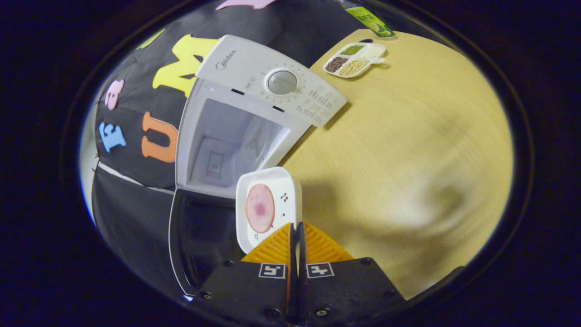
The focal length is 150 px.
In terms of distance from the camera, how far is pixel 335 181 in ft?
0.744

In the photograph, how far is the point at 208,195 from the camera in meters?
0.354

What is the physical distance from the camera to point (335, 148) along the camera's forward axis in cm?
24.3

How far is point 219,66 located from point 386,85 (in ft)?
0.846

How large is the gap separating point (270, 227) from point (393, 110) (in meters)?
0.265

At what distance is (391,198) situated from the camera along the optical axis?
14.5 cm

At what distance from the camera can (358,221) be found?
173 millimetres

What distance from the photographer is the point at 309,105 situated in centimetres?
21.0

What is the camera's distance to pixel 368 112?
0.658 ft

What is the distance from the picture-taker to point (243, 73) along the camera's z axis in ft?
0.464

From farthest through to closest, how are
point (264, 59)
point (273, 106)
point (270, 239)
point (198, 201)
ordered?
point (198, 201) > point (273, 106) > point (264, 59) > point (270, 239)

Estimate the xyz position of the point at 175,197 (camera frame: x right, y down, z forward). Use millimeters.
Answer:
(-311, 94, 288)

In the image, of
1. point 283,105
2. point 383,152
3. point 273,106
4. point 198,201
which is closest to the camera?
point 383,152

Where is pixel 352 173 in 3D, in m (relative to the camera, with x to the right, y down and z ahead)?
(0.091, 0.012, 0.204)

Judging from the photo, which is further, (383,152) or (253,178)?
(253,178)

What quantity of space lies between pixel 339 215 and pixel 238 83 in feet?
0.842

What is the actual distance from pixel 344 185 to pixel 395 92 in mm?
195

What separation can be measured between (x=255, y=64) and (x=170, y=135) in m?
0.659

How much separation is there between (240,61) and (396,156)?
9.45 inches

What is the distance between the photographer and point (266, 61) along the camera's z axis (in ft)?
0.442

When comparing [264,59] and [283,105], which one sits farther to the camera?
[283,105]

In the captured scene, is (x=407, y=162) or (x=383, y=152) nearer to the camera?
(x=407, y=162)

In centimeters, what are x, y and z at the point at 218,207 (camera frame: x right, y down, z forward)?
(-20.6, 13.0, 35.8)
